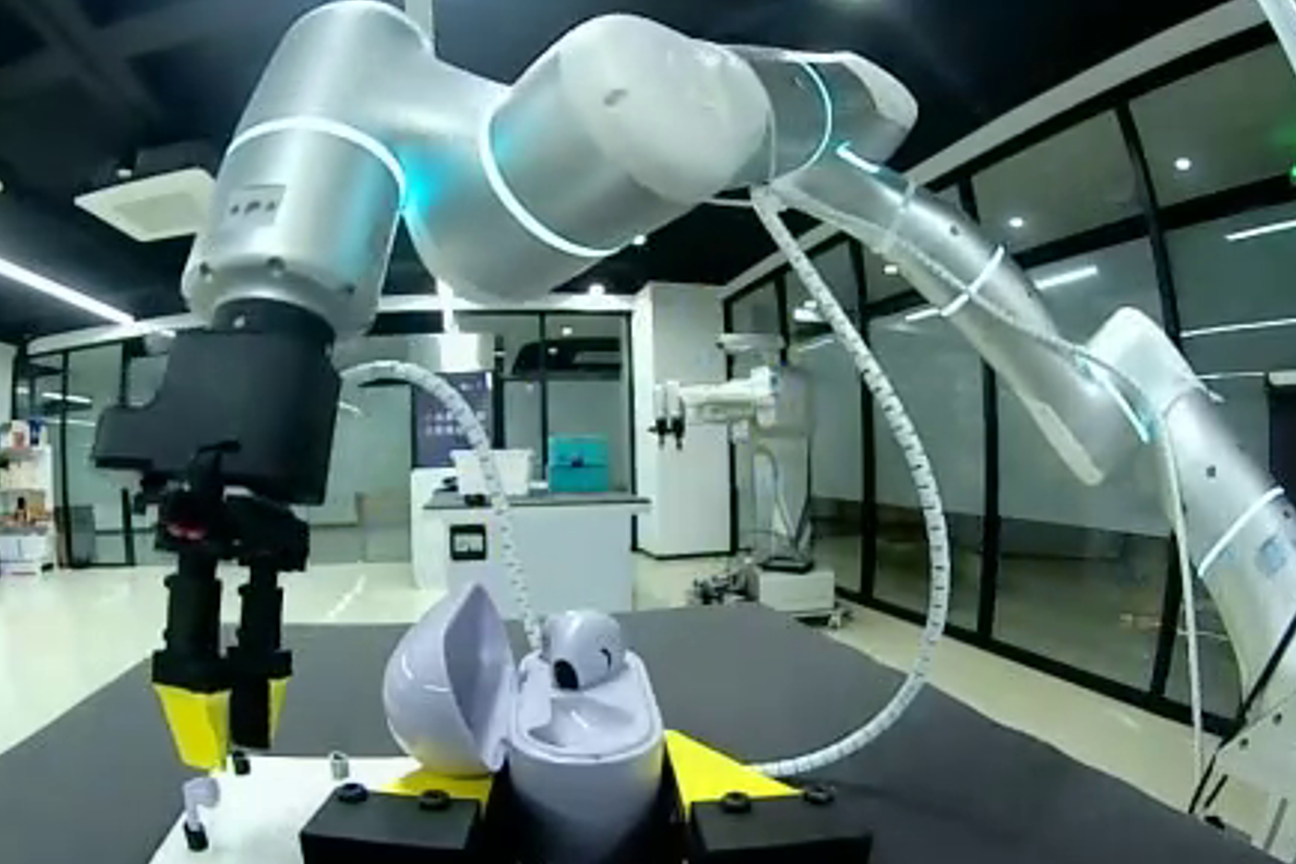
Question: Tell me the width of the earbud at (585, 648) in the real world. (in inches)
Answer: 0.6

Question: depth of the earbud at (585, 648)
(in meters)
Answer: 0.108

